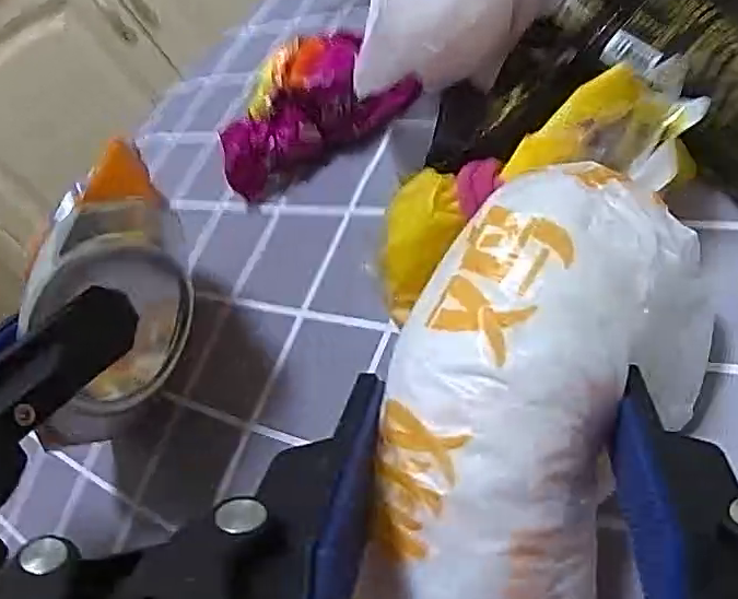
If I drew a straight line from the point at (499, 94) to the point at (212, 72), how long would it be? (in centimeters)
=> 21.4
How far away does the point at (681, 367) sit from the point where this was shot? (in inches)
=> 4.8
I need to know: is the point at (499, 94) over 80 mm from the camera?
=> yes
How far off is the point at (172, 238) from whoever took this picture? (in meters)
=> 0.174
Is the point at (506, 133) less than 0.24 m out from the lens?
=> yes
